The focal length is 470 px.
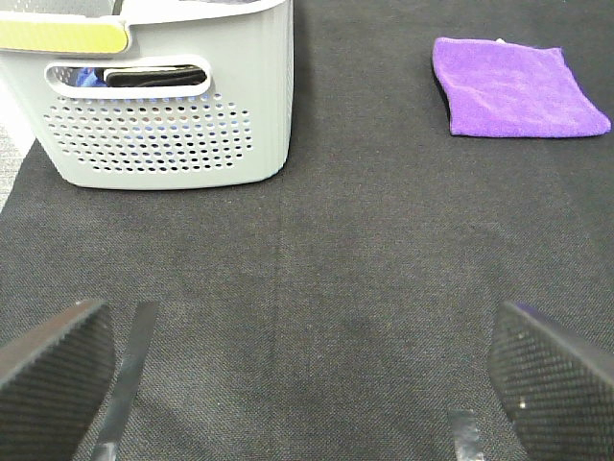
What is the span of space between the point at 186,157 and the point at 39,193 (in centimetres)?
16.8

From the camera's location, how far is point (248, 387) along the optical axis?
1.128 feet

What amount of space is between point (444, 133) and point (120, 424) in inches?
15.68

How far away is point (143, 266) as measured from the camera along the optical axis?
0.416 m

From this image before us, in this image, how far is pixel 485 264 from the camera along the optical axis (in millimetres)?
399

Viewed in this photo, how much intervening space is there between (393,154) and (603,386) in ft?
1.385

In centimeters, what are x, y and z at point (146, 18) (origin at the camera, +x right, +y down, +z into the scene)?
(-10.7, -12.8, 32.1)

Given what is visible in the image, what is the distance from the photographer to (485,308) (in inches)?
14.71

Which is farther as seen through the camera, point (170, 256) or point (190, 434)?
point (170, 256)

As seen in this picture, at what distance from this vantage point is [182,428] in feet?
1.073

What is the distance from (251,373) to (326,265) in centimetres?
10.8

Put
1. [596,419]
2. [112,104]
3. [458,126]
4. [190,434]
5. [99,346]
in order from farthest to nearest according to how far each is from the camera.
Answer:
[458,126]
[112,104]
[190,434]
[99,346]
[596,419]

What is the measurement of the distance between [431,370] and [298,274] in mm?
128

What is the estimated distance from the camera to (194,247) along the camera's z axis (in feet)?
1.396

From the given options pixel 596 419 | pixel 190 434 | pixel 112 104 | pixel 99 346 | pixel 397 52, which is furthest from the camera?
pixel 397 52

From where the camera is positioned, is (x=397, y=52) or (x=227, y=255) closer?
(x=227, y=255)

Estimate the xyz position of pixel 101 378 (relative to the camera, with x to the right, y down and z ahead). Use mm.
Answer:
(-45, 38, 106)

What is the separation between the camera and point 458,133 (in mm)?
500

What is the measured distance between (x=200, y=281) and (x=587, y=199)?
358 millimetres

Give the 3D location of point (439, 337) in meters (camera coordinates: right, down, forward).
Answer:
(0.102, 0.097, 0.360)

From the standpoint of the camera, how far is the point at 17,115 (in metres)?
0.554

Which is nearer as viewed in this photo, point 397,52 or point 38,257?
point 38,257

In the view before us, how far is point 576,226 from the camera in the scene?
1.381ft
